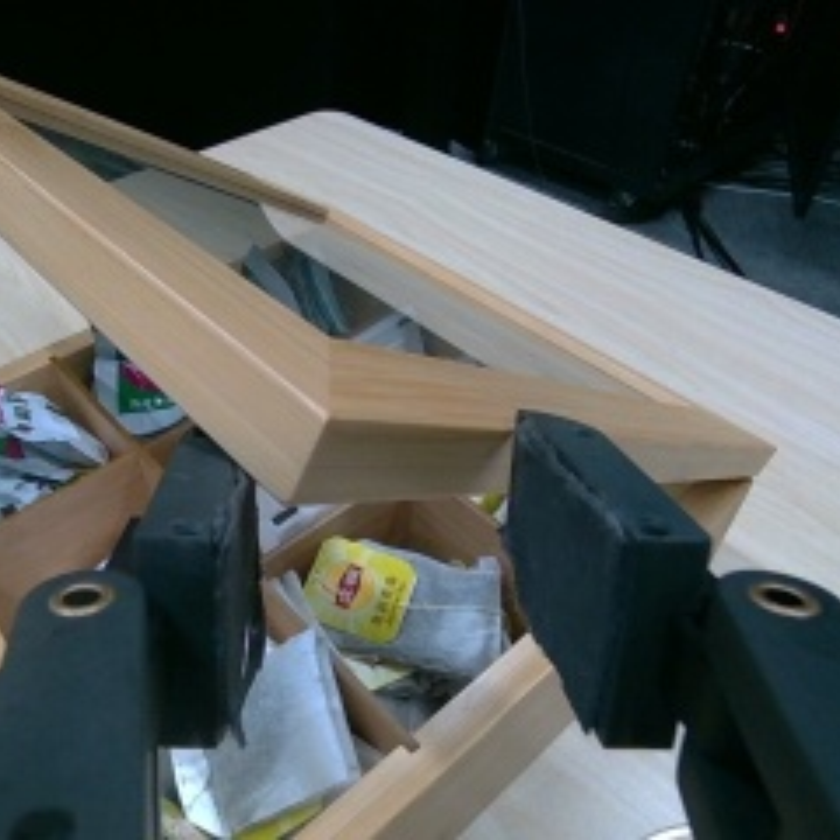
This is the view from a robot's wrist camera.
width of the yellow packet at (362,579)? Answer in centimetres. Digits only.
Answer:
3.2
